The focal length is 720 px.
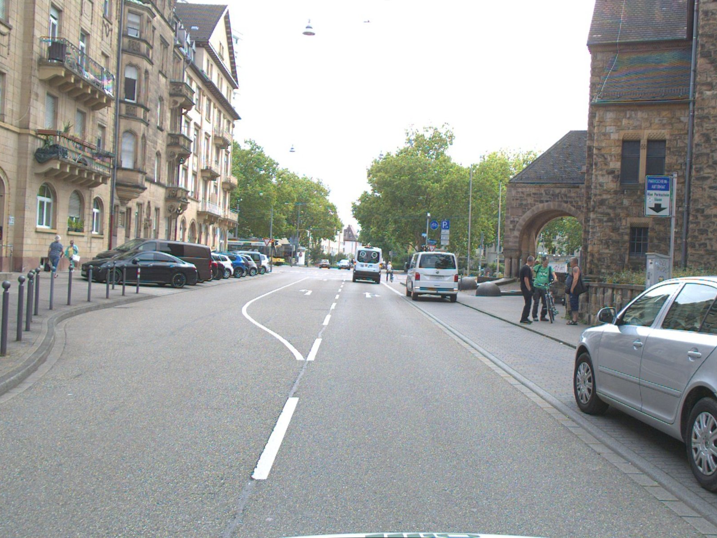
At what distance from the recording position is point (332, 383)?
8.98 meters

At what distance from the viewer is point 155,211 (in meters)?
50.1

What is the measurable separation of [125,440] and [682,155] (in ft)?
72.7

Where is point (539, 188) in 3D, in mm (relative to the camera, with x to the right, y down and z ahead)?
(12038, -5147, 47783)

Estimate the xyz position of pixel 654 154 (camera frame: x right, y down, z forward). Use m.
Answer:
(10.01, -3.70, 24.07)

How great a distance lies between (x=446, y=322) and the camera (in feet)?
59.9

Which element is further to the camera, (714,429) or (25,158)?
(25,158)

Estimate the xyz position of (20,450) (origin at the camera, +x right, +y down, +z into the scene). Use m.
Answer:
(-2.55, 1.30, 5.57)

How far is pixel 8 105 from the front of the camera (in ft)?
93.6

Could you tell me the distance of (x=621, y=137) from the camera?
24.3 meters

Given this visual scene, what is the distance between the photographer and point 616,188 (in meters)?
24.4

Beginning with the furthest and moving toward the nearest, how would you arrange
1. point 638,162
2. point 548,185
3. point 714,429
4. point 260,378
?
point 548,185 → point 638,162 → point 260,378 → point 714,429

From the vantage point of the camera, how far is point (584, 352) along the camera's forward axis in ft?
25.5

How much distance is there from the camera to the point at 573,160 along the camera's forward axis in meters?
48.4

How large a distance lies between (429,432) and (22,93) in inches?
1095

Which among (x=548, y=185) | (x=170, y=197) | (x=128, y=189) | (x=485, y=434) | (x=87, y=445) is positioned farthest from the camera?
(x=170, y=197)

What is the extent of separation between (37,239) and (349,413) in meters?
27.1

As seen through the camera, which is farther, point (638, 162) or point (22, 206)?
point (22, 206)

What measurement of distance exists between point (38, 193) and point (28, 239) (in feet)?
6.59

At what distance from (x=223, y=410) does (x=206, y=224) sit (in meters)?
61.3

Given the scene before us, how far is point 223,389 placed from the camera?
829 cm

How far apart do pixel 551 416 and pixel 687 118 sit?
1944 cm

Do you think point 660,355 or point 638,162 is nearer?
point 660,355
